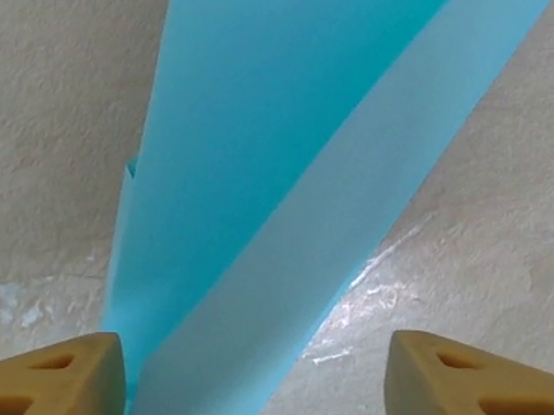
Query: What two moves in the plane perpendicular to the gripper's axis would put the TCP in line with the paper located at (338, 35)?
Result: It's 1.5cm right and 4.0cm up in the gripper's frame.
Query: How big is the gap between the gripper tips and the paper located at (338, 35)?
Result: Distance is 6.0cm.
